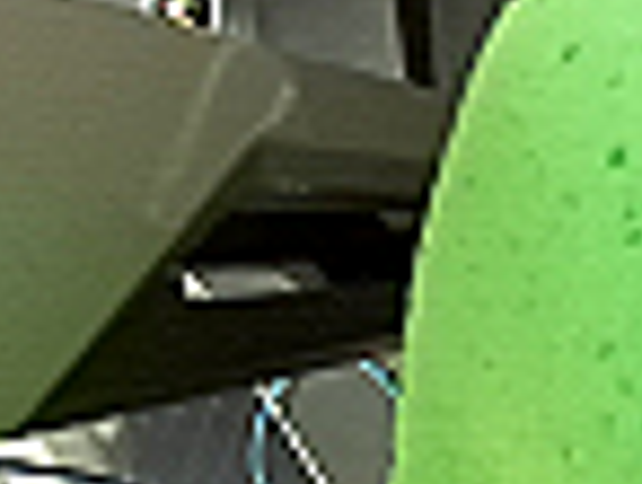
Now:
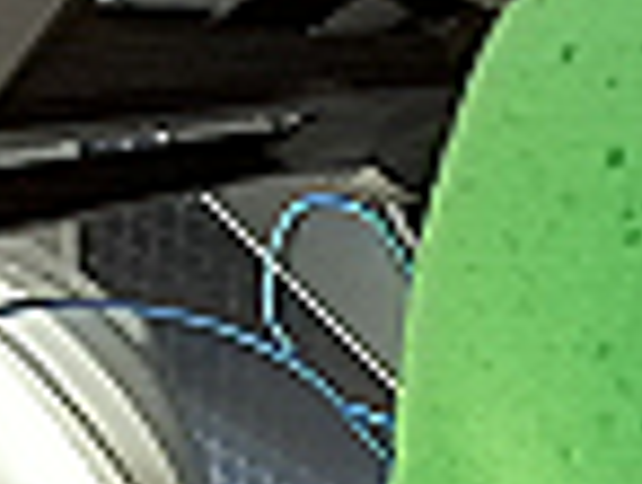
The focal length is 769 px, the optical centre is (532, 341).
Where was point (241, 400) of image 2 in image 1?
out of view
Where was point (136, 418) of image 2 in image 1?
out of view
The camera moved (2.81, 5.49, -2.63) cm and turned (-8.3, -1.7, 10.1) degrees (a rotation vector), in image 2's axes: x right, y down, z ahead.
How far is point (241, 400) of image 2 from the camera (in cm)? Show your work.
Same point in image 1: out of view, so can't triangulate
Estimated depth: about 104.7 cm
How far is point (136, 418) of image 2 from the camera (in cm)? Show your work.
Same point in image 1: out of view, so can't triangulate
Estimated depth: about 63.0 cm
